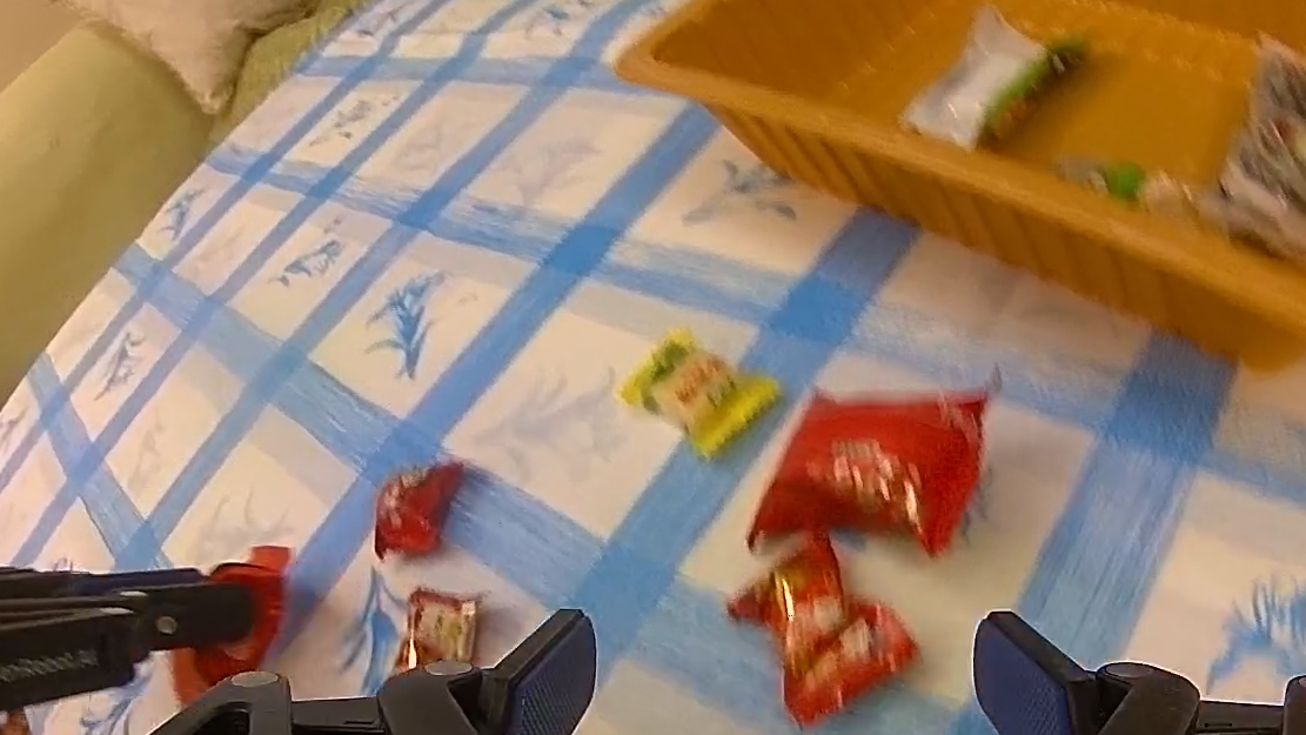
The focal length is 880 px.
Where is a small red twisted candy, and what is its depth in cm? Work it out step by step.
Pixel: (822, 628)
Edge pixels: (771, 566), (866, 696)
Span in pixels = √((866 - 771)² + (696 - 566)²) = 161 px
Real span ≈ 4.0 cm
Depth = focal length × real span / span in pixels = 880 × 4.0 / 161 = 21.9 cm
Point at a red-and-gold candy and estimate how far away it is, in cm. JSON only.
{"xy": [442, 628], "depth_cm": 23.9}
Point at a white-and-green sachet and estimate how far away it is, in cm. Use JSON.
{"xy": [992, 87], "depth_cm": 29.7}
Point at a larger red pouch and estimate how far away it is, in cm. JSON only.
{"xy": [875, 475], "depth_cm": 21.1}
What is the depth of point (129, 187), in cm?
107.6
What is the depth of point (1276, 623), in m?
0.185
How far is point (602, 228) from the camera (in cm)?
35.4
